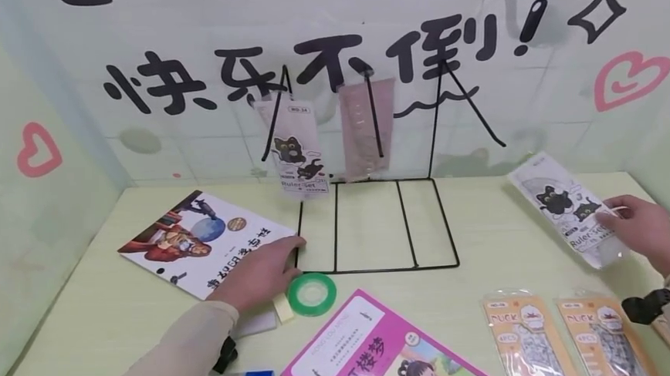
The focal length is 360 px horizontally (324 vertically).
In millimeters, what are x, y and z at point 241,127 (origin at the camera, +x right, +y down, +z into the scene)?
(-152, -109, 587)

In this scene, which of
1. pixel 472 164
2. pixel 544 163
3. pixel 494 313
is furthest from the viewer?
pixel 472 164

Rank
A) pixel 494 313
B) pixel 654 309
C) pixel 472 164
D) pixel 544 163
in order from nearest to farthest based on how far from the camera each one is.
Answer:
pixel 654 309, pixel 494 313, pixel 544 163, pixel 472 164

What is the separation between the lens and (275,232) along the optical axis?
0.616 m

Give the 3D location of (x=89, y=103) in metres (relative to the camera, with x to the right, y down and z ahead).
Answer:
(-0.373, -0.143, 0.558)

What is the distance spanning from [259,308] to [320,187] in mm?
209

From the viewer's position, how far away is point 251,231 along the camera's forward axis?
2.034 ft

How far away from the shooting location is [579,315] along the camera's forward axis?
1.590 feet

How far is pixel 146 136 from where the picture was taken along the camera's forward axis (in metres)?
0.619

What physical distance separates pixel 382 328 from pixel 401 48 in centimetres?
41.3

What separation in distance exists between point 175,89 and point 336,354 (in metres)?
0.457

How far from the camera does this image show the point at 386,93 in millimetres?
499

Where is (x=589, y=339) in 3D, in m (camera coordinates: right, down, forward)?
(0.327, 0.214, 0.462)

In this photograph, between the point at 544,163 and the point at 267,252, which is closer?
the point at 267,252

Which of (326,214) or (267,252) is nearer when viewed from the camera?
(267,252)

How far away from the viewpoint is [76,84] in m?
0.523

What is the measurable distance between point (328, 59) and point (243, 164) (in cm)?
27.6

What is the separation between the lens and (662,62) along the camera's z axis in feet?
1.609

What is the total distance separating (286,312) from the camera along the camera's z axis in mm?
518

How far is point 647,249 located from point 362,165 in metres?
0.402

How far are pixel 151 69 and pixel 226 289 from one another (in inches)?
13.44

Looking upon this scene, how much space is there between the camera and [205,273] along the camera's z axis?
1.843ft
